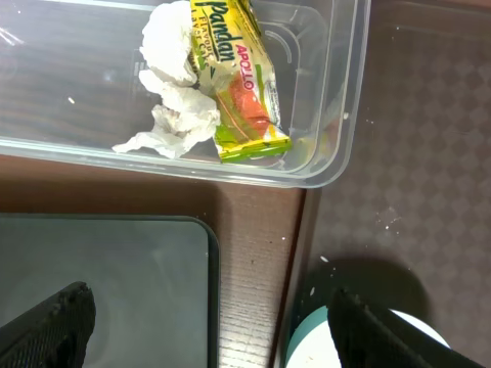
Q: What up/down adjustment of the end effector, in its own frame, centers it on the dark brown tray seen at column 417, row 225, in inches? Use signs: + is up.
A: -2.8
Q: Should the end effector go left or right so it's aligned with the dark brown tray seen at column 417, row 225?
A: right
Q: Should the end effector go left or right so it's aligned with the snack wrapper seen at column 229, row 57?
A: right
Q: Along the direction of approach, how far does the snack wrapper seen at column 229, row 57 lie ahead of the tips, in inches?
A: 7.3
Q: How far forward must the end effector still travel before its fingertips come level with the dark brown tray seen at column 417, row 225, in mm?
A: 148
